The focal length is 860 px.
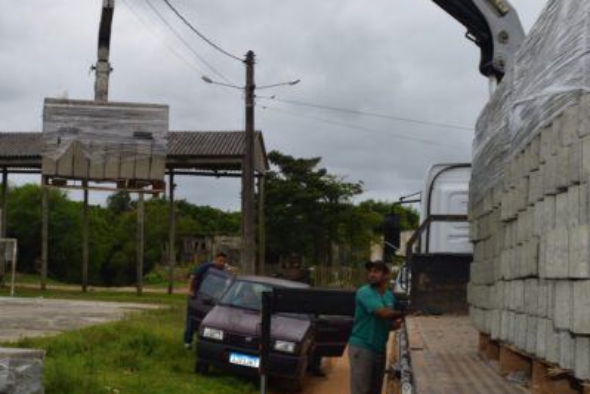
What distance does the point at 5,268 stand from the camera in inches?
1873

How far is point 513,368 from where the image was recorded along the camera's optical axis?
266 inches

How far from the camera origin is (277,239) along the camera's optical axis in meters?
37.2

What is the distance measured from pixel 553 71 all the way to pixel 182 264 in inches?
2015

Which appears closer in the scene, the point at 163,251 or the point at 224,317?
the point at 224,317

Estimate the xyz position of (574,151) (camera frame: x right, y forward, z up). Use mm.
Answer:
(1446, 4628, 237)

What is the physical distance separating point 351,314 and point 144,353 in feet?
15.6

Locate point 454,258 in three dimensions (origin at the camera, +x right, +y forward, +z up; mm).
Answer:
(2259, 12544, -872)

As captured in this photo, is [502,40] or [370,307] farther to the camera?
[502,40]

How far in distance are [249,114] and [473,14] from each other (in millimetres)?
12241

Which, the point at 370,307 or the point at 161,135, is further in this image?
the point at 161,135

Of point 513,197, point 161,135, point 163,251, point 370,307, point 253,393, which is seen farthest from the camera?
point 163,251

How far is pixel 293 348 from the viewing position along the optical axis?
38.6ft

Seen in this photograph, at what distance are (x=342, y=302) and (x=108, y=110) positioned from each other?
19.2 feet

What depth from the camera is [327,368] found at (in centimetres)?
1503

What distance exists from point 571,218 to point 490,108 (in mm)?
3961

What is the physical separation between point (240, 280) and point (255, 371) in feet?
5.38

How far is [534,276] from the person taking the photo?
5483 mm

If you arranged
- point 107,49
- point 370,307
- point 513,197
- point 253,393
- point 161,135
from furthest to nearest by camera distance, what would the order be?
point 161,135
point 253,393
point 107,49
point 370,307
point 513,197

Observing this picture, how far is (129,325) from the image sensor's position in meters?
15.0

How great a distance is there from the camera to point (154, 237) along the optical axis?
168ft

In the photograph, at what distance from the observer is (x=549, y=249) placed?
4.78 m

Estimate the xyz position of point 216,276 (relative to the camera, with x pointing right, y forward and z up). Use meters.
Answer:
(-1.28, 13.93, -1.29)
